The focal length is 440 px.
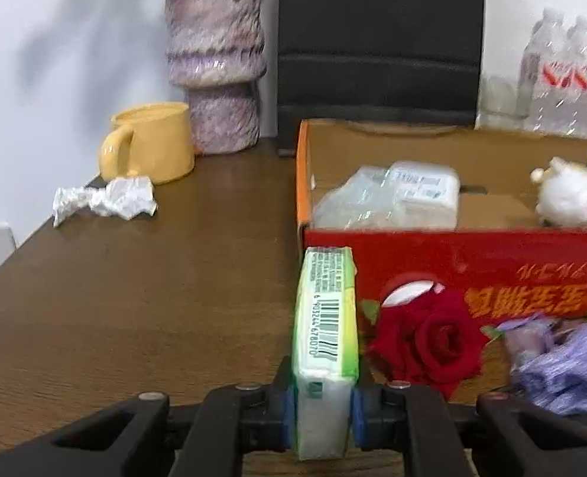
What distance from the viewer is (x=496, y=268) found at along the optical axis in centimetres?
21.4

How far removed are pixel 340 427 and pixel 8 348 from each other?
0.767 feet

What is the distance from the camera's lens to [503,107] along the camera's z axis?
1.900ft

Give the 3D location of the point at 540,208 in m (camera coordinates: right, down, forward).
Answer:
(0.188, -0.025, 0.301)

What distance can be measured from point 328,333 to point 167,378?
129 mm

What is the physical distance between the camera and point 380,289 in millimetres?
223

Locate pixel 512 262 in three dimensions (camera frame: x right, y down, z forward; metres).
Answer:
(0.115, 0.012, 0.212)

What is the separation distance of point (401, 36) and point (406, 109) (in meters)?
0.091

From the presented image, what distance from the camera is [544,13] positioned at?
0.511 meters

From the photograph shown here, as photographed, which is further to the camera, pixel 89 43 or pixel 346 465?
pixel 89 43

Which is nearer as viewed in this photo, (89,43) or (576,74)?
(576,74)

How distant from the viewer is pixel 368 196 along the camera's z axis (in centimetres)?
26.6

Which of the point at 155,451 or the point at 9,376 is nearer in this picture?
the point at 155,451

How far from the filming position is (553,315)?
233 mm

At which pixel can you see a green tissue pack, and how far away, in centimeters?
[326, 335], 12.8 centimeters

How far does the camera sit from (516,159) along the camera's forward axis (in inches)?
16.16

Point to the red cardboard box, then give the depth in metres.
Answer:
[503,264], 0.213 metres

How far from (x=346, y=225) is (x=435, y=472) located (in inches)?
8.01

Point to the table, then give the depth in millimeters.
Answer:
[119,305], 279 millimeters

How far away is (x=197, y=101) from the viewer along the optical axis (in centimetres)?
53.9

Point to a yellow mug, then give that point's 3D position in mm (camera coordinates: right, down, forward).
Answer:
(149,143), at (-157, -104, 455)
